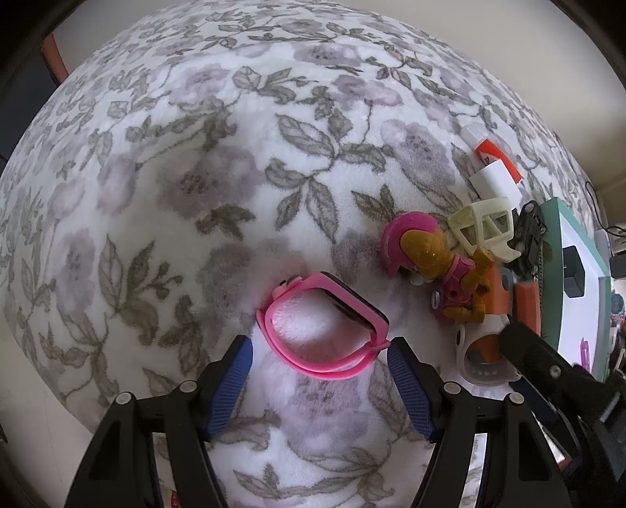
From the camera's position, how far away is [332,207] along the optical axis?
14.4 centimetres

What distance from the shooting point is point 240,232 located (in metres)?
0.13

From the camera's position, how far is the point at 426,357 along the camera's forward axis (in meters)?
0.14

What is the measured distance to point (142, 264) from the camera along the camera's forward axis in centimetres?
12.2

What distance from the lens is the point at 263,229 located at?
0.14 metres

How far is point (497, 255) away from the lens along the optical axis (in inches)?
5.27

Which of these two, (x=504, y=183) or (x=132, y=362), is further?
(x=504, y=183)

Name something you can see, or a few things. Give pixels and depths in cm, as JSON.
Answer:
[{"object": "pink wristband watch", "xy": [327, 326], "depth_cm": 13.2}]

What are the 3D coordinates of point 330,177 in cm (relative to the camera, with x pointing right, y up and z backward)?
(0.9, 6.3, -14.8)

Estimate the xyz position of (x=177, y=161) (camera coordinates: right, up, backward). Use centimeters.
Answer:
(-9.8, 8.0, -13.5)

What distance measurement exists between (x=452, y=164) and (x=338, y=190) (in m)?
0.11

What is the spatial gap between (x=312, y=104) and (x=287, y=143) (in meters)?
0.05

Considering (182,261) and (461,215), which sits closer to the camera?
(182,261)

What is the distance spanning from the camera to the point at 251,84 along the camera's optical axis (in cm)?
15.4

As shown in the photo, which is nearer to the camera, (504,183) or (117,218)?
(117,218)

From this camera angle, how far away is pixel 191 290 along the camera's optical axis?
0.408 ft

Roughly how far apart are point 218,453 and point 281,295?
109 mm

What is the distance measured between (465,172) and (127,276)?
10.71 inches
